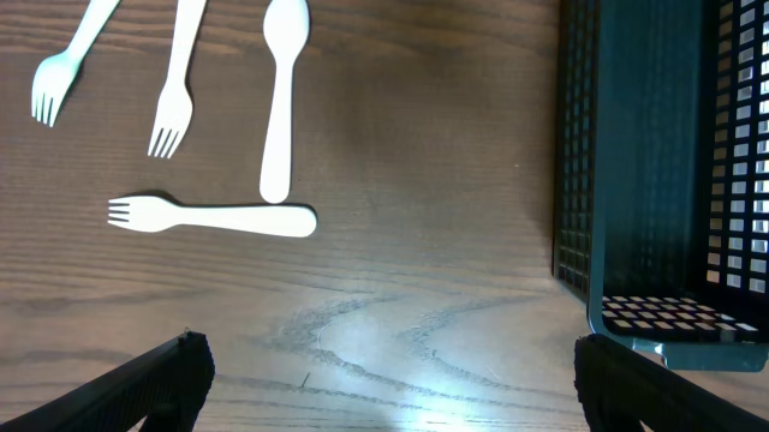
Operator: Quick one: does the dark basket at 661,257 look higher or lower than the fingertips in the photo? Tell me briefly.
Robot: The dark basket at 661,257 is higher in the photo.
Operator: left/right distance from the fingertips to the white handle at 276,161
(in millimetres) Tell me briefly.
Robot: For the white handle at 276,161: 83 millimeters to the left.
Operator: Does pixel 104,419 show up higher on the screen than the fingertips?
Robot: No.
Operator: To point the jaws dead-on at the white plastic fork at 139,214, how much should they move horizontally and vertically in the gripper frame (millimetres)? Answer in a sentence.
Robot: To line the gripper up with the white plastic fork at 139,214 in its own frame, it should move 188 millimeters to the left and 56 millimeters down.
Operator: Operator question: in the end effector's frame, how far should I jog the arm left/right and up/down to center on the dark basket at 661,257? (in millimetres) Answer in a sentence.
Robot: The sideways and vertical offset from the gripper's axis to the dark basket at 661,257 is 208 millimeters to the right and 84 millimeters down.
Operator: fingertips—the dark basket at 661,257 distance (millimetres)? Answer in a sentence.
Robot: I estimate 286 millimeters.
